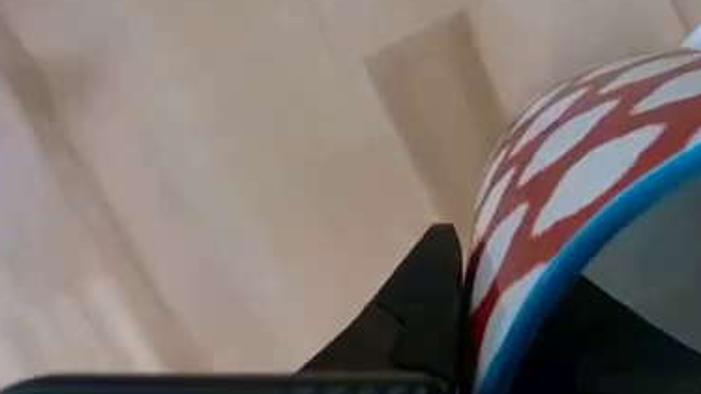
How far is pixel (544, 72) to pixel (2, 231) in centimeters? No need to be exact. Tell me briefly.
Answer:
Somewhere around 16 centimeters.
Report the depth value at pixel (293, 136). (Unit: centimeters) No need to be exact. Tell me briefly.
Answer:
Maybe 17 centimeters.
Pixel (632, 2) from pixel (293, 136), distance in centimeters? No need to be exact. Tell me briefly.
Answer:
About 10 centimeters, straight-line.
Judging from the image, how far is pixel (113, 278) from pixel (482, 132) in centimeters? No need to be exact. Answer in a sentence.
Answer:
The distance is about 11 centimeters.
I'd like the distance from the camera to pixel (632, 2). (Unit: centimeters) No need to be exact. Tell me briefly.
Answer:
About 15 centimeters.
